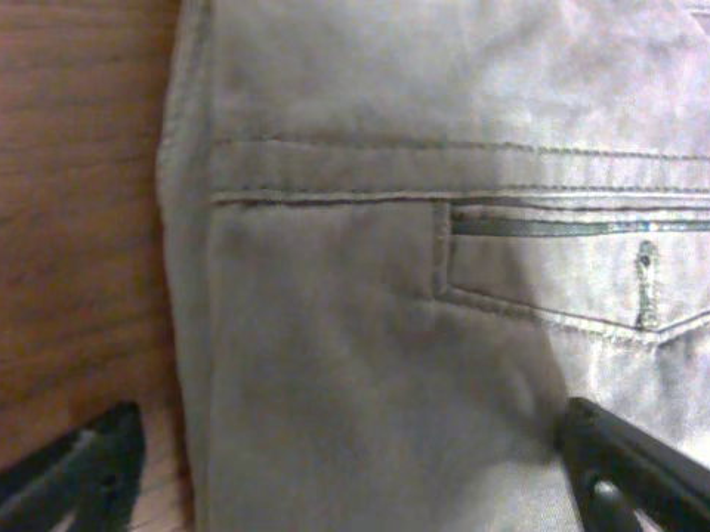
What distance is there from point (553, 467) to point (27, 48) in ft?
0.460

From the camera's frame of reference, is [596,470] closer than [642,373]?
Yes

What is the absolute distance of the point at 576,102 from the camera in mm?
118

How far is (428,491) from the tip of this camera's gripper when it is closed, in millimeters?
21

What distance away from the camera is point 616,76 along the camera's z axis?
124mm

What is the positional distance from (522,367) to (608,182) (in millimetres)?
51

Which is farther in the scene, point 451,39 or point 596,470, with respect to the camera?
point 451,39

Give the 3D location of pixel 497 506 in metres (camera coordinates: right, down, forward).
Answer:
(0.030, 0.051, 0.103)

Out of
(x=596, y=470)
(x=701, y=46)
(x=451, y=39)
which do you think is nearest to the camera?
(x=596, y=470)

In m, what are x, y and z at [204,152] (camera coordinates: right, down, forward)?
(-0.030, -0.023, 0.096)

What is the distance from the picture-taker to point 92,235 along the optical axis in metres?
0.099

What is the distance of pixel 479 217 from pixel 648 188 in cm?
5.1

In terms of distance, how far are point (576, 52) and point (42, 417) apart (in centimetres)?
14.7

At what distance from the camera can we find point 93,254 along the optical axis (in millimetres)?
99

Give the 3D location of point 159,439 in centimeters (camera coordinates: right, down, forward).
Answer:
(-4.3, 3.8, 10.5)

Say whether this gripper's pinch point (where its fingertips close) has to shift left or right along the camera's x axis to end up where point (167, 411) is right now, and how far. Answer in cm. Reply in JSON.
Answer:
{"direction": "left", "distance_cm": 4.0}

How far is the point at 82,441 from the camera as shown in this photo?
0.247ft

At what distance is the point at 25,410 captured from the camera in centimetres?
9.1

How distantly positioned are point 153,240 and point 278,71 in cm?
4.6

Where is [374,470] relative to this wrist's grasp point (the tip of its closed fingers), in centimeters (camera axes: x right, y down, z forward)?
(0.6, 0.6, 0.1)

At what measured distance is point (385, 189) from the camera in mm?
101

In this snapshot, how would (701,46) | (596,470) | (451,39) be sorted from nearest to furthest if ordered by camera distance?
1. (596,470)
2. (451,39)
3. (701,46)

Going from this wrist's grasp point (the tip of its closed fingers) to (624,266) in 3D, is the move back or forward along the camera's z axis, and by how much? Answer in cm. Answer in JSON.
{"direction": "forward", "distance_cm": 2.5}

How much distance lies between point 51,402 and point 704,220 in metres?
0.165

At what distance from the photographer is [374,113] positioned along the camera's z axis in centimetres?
10.1

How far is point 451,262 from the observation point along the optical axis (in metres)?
0.105

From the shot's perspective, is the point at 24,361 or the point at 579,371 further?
the point at 579,371
